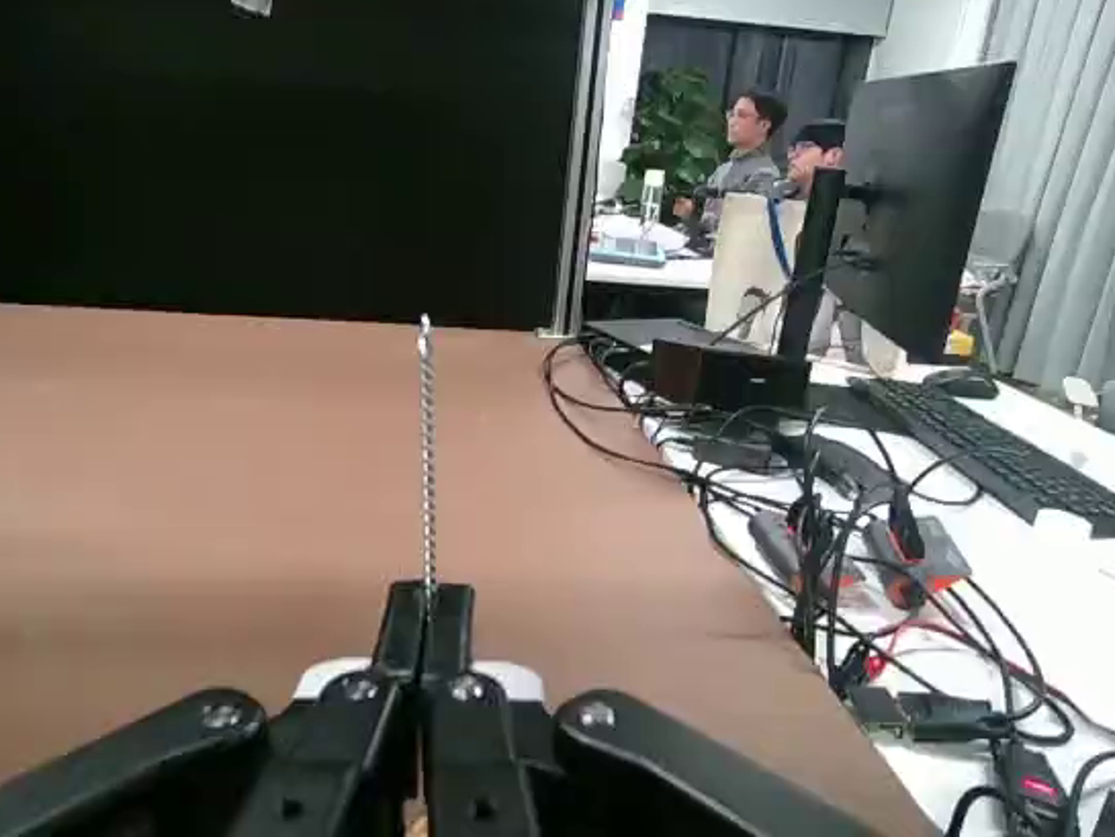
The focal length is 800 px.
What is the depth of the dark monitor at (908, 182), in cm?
95.0
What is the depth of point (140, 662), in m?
0.491
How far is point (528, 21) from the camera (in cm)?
121.6
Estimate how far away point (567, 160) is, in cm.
128.1
